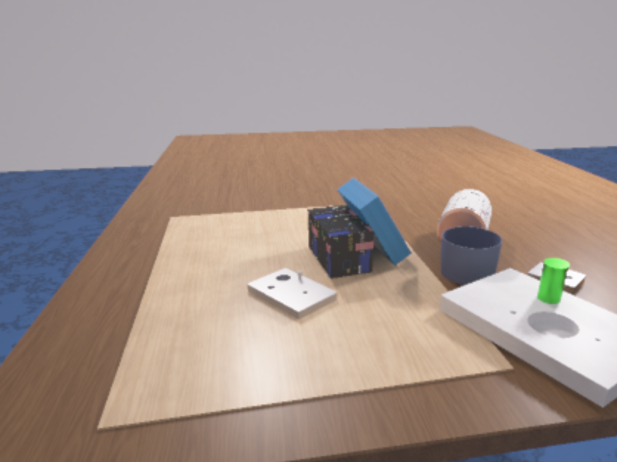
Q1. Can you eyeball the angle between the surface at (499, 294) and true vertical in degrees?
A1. around 90 deg

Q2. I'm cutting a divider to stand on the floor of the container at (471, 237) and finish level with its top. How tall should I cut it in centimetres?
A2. around 5.1 cm

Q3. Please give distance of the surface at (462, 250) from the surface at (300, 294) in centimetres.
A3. around 21.9 cm

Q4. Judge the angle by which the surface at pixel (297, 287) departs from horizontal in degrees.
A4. around 1 deg

